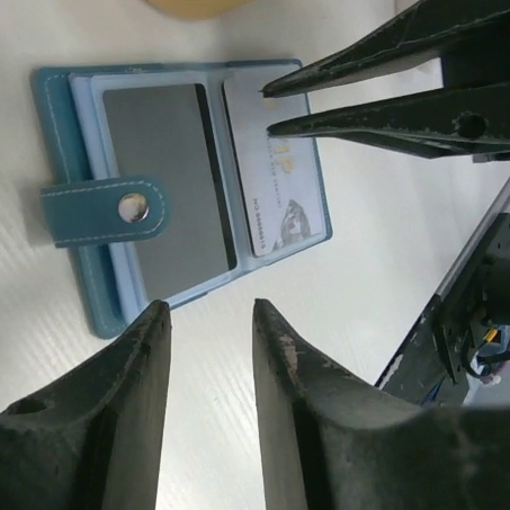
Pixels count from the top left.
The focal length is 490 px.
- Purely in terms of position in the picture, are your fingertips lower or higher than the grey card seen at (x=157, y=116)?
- lower
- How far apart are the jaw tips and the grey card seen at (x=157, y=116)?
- 9.1cm
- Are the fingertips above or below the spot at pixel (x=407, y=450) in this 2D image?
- above
